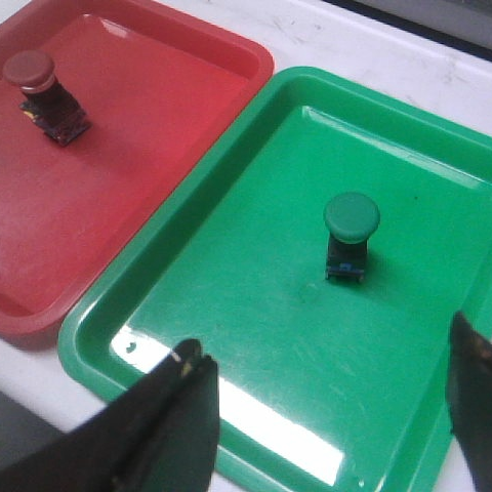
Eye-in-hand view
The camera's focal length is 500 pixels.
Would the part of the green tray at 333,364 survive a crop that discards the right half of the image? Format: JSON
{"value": "no"}
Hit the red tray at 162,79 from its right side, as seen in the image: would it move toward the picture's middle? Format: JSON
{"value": "no"}
